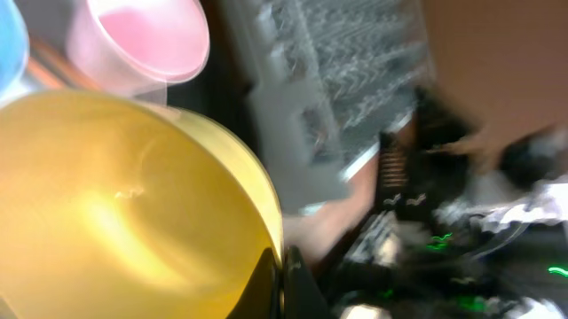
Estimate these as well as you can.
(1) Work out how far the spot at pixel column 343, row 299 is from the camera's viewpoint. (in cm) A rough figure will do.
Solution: 41 cm
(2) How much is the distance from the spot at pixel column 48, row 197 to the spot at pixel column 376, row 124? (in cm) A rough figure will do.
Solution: 54 cm
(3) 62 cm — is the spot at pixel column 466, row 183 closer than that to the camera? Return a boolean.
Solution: True
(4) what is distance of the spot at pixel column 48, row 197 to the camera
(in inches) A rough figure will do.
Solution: 5 in
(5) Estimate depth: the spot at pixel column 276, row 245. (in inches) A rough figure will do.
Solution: 4 in
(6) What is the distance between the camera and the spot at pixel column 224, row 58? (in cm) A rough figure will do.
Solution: 32 cm
